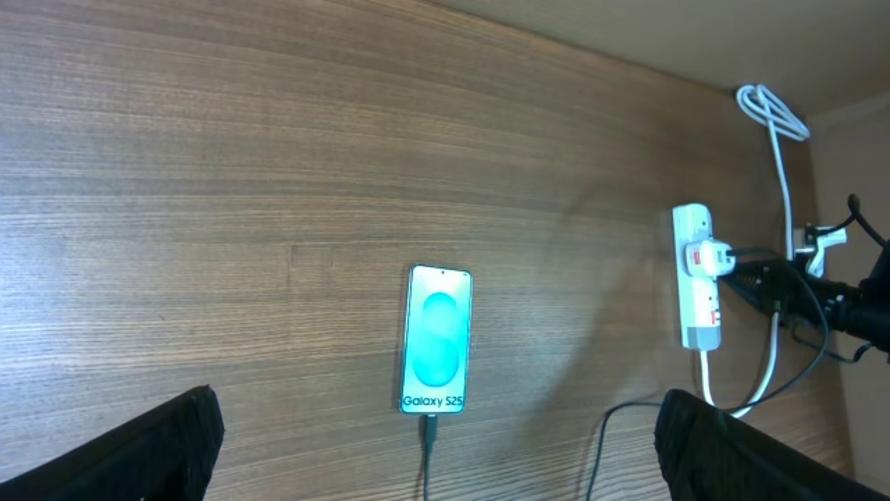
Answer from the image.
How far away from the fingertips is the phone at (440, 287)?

about 36.8 cm

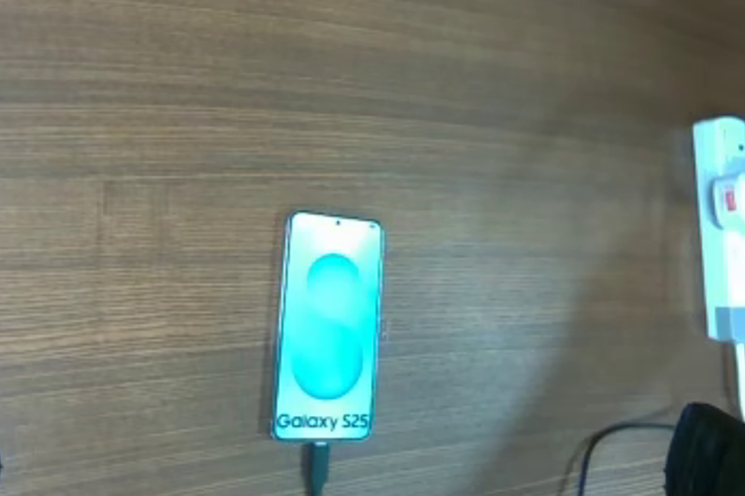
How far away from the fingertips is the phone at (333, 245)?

about 36.8 cm

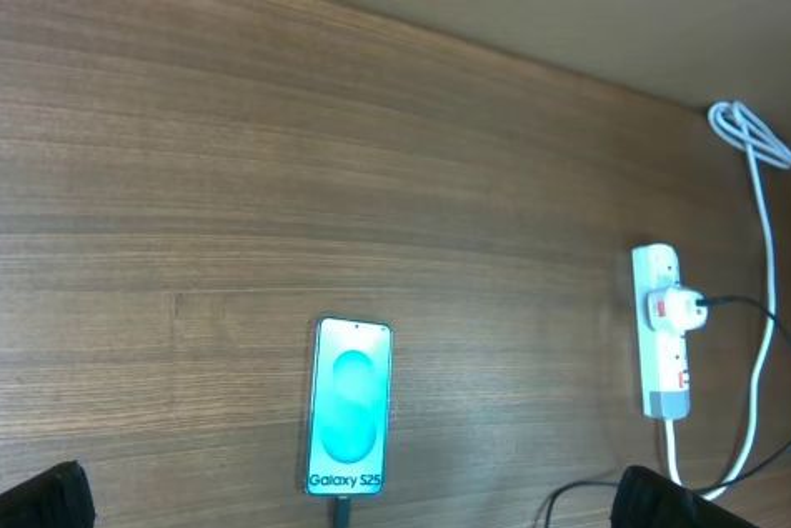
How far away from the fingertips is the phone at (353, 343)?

about 36.8 cm

